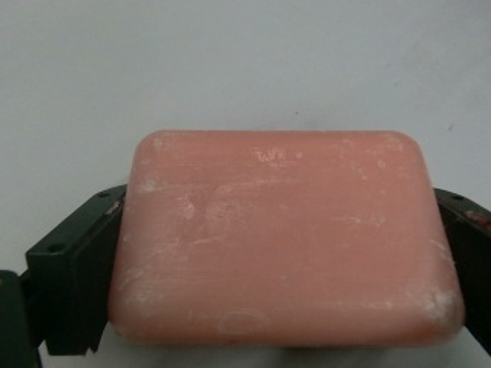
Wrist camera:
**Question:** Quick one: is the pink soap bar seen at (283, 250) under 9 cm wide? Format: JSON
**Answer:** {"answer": true}

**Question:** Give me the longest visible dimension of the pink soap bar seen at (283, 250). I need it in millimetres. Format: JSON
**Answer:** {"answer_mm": 72}

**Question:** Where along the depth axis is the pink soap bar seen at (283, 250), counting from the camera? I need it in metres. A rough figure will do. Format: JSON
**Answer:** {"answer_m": 0.07}

